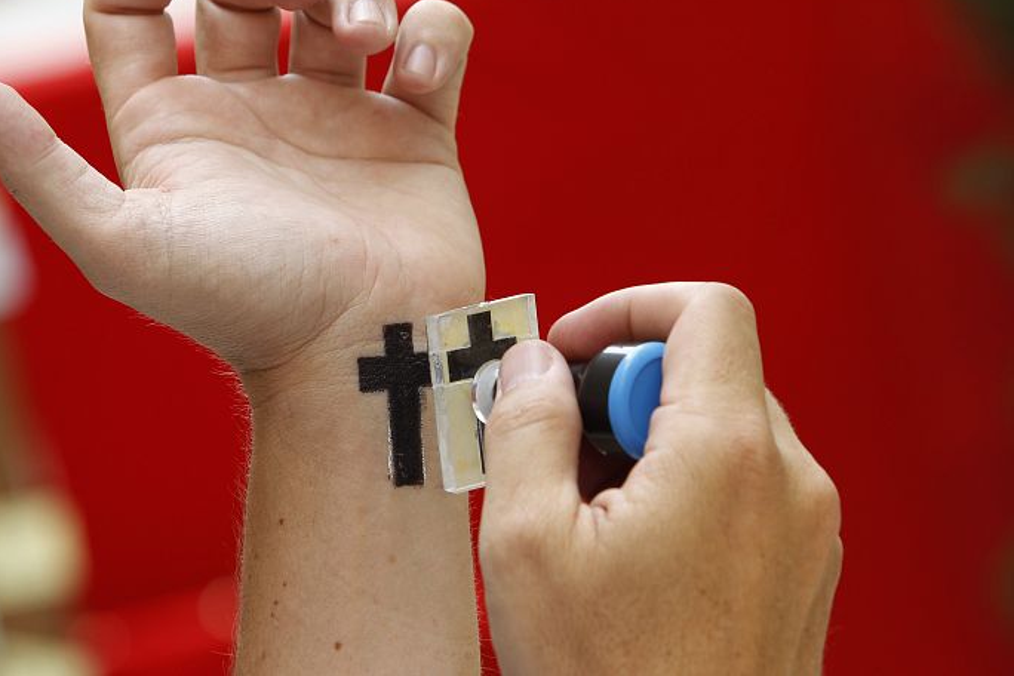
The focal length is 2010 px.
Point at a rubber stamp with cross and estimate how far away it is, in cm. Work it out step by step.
Location: (458, 372)
Endpoints: (445, 488), (488, 303)
Size in the image = √((488 - 445)² + (488 - 303)²) = 190 px
Actual size ≈ 4.8 cm
Distance = focal length × actual size / size in the image = 2010 × 4.8 / 190 = 50.8 cm
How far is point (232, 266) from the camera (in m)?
0.508
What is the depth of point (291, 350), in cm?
53.6
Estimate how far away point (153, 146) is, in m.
0.532
